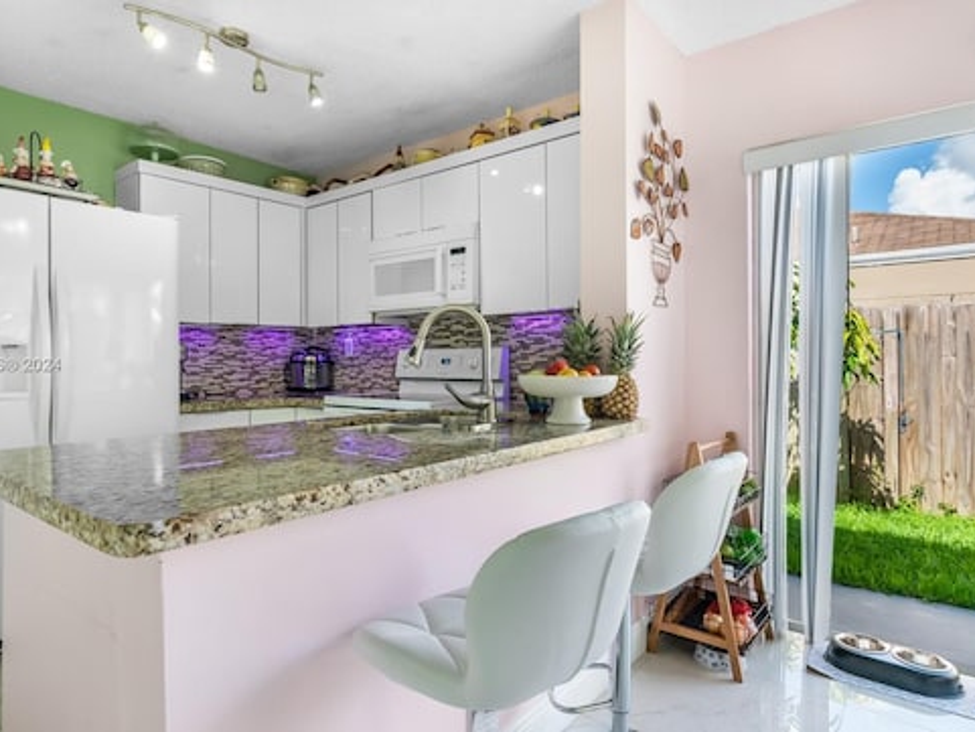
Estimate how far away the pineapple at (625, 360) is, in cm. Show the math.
Endpoints: (628, 312), (619, 420)
Actual size: about 38.3 cm
Size in pixels = sqrt((628 - 619)^2 + (420 - 312)^2) = 108 px
Focal length: about 630 px
Depth = focal length * actual size / size in pixels = 630 * 38.3 / 108 = 223.4 cm
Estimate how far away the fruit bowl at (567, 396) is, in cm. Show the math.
Endpoints: (517, 382), (616, 385)
Actual size: about 31.5 cm
Size in pixels = sqrt((616 - 517)^2 + (385 - 382)^2) = 99 px
Depth = focal length * actual size / size in pixels = 630 * 31.5 / 99 = 200.5 cm
